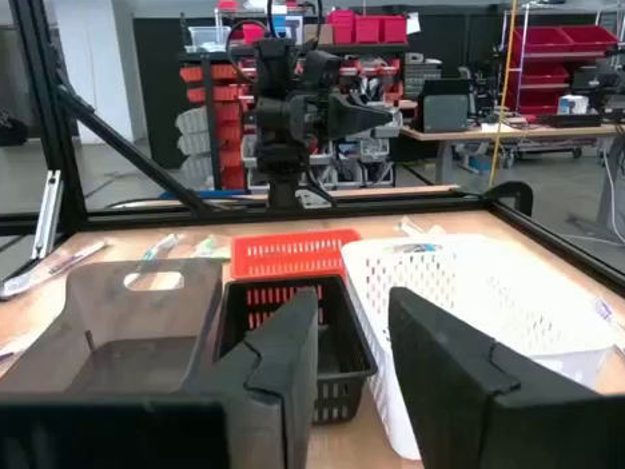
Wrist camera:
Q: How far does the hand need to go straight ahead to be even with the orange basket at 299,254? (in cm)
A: 34.0 centimeters
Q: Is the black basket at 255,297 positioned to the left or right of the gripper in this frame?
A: left
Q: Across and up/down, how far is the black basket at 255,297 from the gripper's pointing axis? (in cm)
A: left 6.3 centimeters, down 15.3 centimeters
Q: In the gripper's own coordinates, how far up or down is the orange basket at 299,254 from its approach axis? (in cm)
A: down 13.6 centimeters
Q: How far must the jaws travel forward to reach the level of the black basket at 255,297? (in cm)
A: 27.6 centimeters
